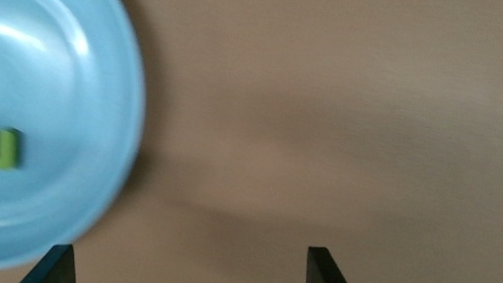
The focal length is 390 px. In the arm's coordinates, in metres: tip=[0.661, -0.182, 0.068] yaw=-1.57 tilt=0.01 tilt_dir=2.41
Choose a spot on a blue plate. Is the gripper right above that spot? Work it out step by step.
Blue plate: pixel (106, 24)
Going straight down, the gripper lands at: (199, 213)
Error right in the picture ≈ -0.045 m
Error up in the picture ≈ 0.108 m
Picture right, in the arm's axes = (cos(yaw), sin(yaw)) = (cos(-1.57), sin(-1.57)) = (0.001, -1.000)
Picture up, in the arm's axes = (-sin(yaw), cos(yaw)) = (1.000, 0.001)
Move = error right × picture right + error up × picture up = -0.045 × (0.001, -1.000) + 0.108 × (1.000, 0.001) = (0.108, 0.045) m
New position = tip + move = (0.661, -0.182) + (0.108, 0.045) = (0.769, -0.137) m
Distance to move = √(0.108² + 0.045²) = 0.117 m
Lined up (within 0.02 m)? 0.117 ≥ 0.02, so no
